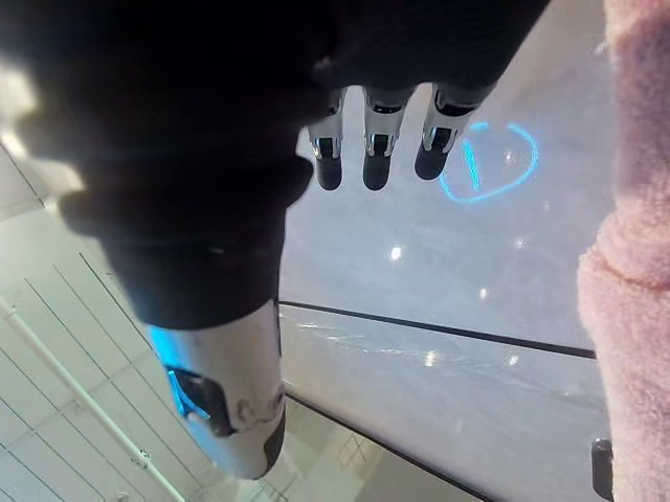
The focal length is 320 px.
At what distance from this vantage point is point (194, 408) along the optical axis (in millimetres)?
67

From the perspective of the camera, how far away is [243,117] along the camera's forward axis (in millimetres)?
46

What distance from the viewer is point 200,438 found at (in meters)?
0.072

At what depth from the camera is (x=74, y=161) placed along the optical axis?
0.144 ft

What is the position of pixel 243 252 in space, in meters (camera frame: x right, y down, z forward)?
(-0.014, -0.002, 0.054)

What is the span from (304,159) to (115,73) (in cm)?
3.0

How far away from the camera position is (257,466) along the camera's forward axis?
75mm

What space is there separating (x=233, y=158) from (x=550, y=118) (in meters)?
0.144

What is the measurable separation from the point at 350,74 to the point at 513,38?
0.030 m

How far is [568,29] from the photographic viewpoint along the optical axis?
4.40 inches

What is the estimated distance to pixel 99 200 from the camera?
4.6 cm

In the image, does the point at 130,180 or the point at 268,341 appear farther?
the point at 268,341

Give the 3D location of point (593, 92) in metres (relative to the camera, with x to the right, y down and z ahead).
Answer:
(0.101, -0.065, 0.119)

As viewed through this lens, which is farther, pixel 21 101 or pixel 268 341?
pixel 268 341

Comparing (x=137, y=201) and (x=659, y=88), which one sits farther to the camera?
(x=659, y=88)

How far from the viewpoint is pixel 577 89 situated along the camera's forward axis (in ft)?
0.398

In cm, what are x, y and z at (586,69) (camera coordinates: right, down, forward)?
(9.7, -7.2, 11.6)

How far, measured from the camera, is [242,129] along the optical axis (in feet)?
0.153

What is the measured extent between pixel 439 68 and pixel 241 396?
3.02 inches

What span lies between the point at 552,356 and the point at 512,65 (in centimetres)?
16.5
